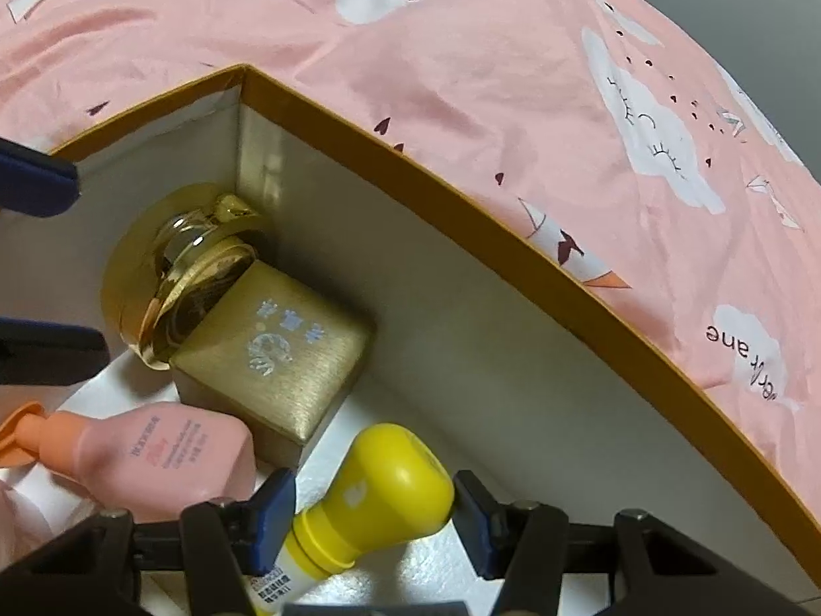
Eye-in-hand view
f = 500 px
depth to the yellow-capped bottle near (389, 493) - 12 cm
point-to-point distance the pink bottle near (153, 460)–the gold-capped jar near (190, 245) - 8 cm
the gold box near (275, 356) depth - 17 cm
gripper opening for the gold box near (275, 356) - 6 cm
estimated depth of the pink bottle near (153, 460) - 15 cm
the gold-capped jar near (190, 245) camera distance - 17 cm
